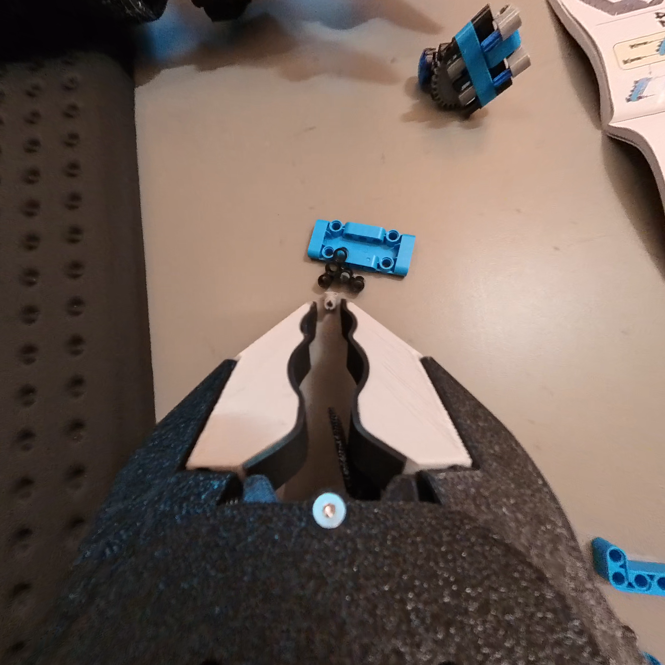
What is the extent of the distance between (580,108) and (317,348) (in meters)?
0.205

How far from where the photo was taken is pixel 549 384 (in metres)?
0.136

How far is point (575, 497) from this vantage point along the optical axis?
12.5 centimetres

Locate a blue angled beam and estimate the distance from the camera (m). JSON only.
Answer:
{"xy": [626, 572], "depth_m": 0.112}

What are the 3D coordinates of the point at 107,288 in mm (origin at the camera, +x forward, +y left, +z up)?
(155, 124, 24)

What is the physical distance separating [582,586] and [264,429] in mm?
66

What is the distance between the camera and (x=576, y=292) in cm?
14.2

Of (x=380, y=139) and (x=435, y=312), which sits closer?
(x=435, y=312)

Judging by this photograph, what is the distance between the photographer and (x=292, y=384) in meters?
0.087

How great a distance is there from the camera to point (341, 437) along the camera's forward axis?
14.2 cm

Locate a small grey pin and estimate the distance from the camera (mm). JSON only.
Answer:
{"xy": [330, 301], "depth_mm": 153}

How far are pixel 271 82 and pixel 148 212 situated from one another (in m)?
0.122

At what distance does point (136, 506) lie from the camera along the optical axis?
0.056 metres

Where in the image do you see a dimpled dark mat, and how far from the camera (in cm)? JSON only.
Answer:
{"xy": [64, 287], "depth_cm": 15.2}

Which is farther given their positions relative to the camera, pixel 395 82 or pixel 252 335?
pixel 395 82

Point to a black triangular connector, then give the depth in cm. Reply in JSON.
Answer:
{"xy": [340, 275], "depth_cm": 15.4}

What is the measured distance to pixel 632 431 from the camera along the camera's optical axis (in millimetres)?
127

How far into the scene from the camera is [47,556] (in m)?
0.125

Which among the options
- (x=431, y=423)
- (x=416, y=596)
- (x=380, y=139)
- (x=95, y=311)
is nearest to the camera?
(x=416, y=596)

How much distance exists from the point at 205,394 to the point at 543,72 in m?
0.255

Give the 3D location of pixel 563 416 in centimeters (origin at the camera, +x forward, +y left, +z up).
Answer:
(13.2, -11.0, -4.0)
